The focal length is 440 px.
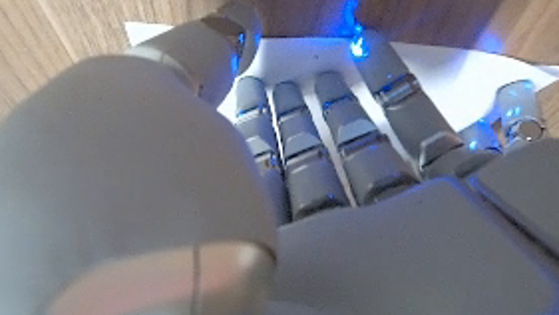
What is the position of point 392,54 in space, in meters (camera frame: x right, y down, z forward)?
(0.034, -0.030, 0.138)

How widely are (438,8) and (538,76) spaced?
2.11 inches

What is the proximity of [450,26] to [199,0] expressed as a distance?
82 millimetres

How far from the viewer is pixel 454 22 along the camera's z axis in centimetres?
14.5

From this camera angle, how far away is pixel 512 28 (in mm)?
147

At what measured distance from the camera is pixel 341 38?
0.150 meters

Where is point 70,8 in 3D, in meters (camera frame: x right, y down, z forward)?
(-0.070, -0.046, 0.138)

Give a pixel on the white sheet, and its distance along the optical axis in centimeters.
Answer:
(466, 72), 16.5 centimeters

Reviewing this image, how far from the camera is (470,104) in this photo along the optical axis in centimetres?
18.2

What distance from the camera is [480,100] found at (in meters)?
0.180

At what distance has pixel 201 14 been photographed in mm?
141

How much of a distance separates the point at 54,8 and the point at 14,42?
29 millimetres

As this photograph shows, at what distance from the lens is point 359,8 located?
0.456ft

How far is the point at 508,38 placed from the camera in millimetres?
152
